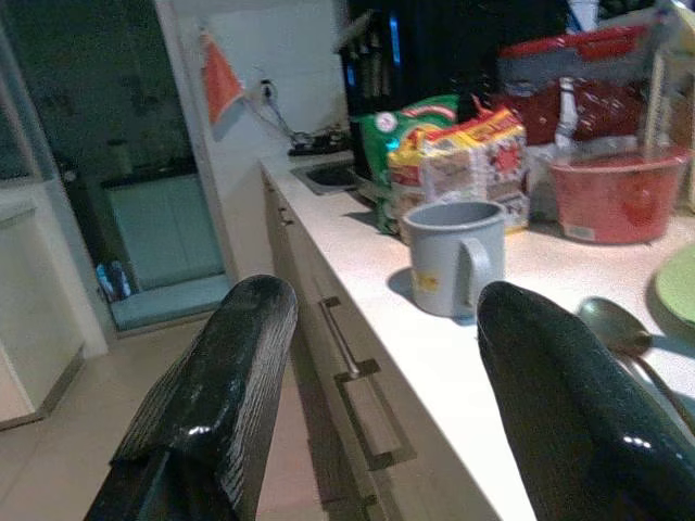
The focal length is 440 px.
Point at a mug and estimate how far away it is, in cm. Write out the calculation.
Pixel: (456, 261)
Edges: (411, 261), (504, 261)
Apparent size = 504 − 411 = 93 px
Real size ≈ 7.5 cm
Depth = focal length × real size / apparent size = 440 × 7.5 / 93 = 35.5 cm
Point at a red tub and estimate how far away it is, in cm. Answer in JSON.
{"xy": [619, 194], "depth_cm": 42.8}
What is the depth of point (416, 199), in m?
0.497
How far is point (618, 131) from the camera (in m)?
0.511
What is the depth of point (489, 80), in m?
0.618
